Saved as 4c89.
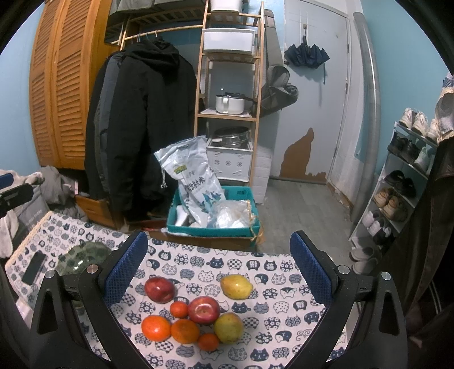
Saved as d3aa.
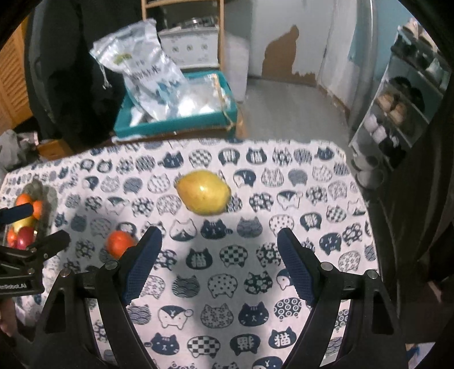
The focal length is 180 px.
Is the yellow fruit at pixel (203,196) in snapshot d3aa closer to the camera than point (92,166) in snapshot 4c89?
Yes
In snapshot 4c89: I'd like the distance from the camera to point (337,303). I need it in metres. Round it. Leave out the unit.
0.05
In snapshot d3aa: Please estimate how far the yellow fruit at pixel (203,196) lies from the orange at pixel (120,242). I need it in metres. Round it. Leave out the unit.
0.14
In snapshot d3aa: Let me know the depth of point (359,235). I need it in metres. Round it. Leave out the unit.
0.23
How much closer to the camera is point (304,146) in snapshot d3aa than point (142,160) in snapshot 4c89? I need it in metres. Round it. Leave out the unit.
0.37
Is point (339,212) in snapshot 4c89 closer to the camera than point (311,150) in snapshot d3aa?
No
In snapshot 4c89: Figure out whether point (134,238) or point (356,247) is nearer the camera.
point (134,238)
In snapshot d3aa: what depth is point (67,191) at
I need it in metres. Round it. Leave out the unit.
0.25
